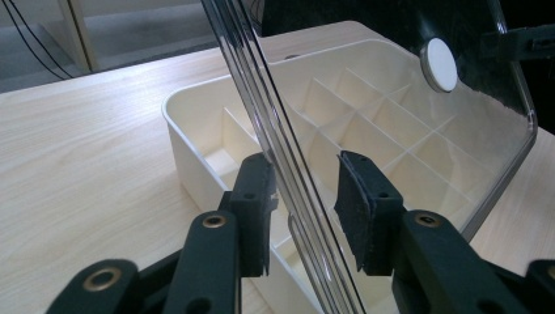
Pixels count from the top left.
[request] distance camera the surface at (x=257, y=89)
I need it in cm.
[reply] 8.4
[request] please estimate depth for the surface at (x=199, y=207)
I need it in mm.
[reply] 229
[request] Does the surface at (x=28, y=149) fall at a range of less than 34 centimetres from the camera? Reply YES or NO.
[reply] YES
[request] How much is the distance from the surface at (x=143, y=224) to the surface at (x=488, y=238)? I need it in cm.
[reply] 31.6
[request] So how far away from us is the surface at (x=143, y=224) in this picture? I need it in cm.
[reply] 21.7
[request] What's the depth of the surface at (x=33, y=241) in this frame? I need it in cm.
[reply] 19.4
